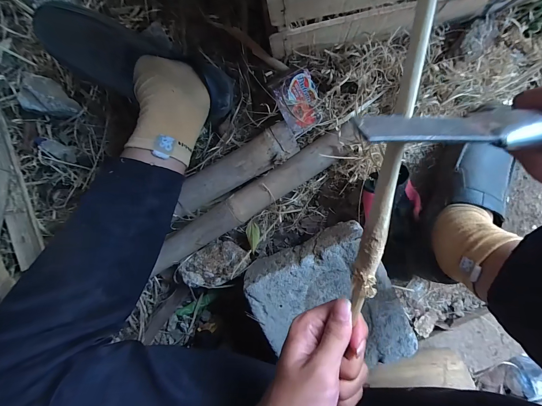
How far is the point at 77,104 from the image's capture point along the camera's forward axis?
46.0 cm

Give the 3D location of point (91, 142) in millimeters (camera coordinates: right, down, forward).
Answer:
(-299, -102, 453)

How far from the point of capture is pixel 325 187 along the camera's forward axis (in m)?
0.451

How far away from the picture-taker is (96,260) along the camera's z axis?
309 mm

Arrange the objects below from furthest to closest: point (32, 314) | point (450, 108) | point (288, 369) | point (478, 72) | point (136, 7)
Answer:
point (136, 7) → point (450, 108) → point (478, 72) → point (32, 314) → point (288, 369)

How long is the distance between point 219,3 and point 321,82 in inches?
7.95

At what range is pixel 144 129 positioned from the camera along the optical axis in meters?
0.353

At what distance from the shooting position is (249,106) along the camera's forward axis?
454 millimetres

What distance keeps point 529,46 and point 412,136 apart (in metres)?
0.372

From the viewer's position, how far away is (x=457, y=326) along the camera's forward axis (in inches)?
17.94

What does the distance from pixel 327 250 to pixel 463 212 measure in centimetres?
18.0

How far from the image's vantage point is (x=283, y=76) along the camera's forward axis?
41.0cm

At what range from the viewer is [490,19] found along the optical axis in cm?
35.4

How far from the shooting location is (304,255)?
385mm

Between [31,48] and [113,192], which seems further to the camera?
[31,48]

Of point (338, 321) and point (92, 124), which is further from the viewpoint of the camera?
point (92, 124)

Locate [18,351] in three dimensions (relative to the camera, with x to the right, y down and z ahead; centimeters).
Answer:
(-25.0, 14.7, 27.3)

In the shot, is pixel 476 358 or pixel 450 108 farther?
pixel 476 358

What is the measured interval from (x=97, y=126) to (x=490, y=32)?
60.5 cm

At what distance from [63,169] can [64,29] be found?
0.704 ft

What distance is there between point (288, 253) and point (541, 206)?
1.367ft

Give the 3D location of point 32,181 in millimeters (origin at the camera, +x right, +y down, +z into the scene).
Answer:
(-406, -37, 463)

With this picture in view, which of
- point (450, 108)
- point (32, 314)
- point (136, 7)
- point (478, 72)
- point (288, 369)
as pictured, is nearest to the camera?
point (288, 369)
